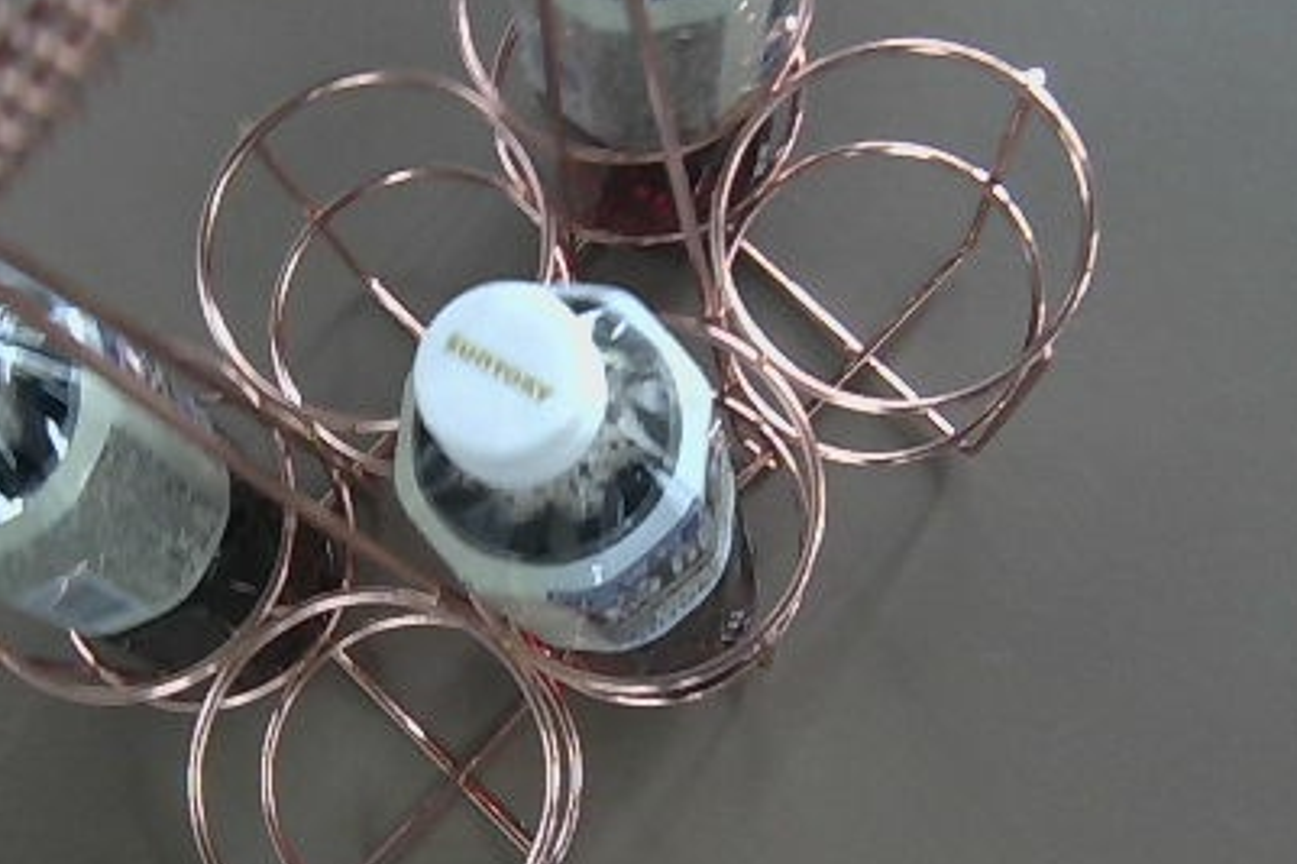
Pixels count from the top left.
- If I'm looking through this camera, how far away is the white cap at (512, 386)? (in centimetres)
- Around 25.2 centimetres.
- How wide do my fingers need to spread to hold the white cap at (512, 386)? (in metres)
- 0.032 metres wide.
